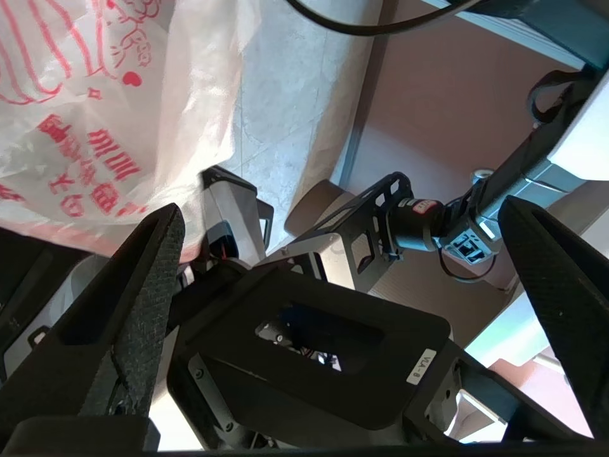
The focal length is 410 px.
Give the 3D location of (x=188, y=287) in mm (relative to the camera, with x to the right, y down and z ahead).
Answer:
(-164, 83, 582)

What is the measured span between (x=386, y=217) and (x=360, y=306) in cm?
27.8

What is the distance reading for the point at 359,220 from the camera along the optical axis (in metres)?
0.639

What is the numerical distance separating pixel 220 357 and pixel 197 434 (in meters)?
0.102

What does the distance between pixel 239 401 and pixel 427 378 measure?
0.202 m

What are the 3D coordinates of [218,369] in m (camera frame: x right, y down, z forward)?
(-0.089, 0.146, 0.422)

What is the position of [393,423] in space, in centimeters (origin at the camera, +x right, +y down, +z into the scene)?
(6.9, 15.0, 31.2)

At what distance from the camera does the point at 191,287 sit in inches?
22.77

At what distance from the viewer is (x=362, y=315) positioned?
0.416m

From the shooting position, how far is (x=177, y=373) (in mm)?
418

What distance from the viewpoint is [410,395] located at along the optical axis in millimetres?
328

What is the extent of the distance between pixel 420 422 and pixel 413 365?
5.1cm

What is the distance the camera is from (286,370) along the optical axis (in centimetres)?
38.1

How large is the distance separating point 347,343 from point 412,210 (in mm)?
291

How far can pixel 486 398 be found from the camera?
13.84 inches

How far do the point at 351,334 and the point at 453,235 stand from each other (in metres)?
0.258

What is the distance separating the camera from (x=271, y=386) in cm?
37.4

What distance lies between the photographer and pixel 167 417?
0.410 m
